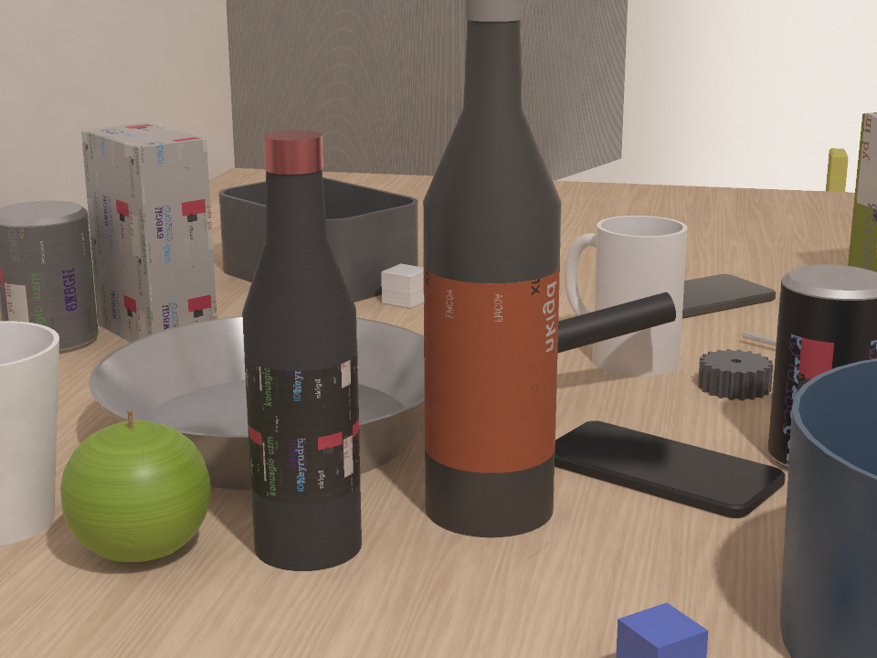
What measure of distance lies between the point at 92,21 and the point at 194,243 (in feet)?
1.351

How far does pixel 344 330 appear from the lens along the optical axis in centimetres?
68.8

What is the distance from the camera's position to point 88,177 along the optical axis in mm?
1080

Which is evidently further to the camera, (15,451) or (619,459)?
(619,459)

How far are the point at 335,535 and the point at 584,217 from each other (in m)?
0.832

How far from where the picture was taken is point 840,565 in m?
0.582

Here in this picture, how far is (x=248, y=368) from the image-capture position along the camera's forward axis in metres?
0.698

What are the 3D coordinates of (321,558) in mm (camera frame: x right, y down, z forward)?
(-63, 124, 717)

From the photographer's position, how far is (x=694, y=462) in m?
0.831

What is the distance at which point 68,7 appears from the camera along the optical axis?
1.292m

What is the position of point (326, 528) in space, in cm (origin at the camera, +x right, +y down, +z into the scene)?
(-6.0, 10.7, 71.2)

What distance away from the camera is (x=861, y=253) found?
114.8 cm

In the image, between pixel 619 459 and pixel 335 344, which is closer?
pixel 335 344

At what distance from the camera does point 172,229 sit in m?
1.035

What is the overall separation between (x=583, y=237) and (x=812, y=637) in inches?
18.92

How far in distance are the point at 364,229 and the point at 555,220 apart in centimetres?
47.4

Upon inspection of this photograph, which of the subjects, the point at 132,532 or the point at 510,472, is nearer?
the point at 132,532
